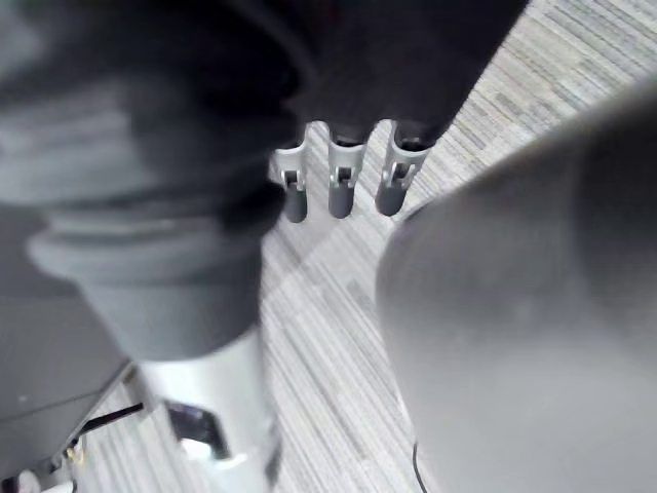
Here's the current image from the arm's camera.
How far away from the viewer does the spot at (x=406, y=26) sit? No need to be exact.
6 centimeters
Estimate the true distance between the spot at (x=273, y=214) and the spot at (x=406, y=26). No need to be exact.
5 centimeters
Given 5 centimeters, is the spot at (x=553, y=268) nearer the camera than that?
no
